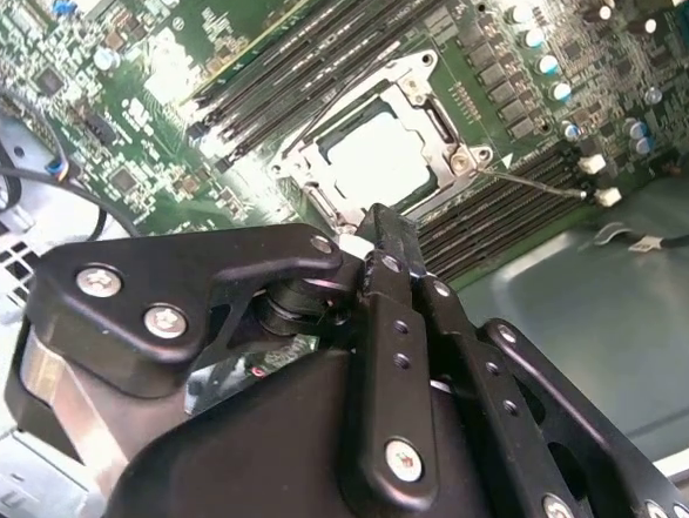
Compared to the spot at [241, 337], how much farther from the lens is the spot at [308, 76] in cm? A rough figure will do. Approx. 12 cm.
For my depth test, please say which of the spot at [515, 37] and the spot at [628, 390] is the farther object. The spot at [515, 37].
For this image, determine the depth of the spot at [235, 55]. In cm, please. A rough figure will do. Approx. 23 cm.
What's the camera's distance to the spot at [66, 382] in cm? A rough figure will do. Approx. 7 cm.
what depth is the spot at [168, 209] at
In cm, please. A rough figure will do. Approx. 27 cm.
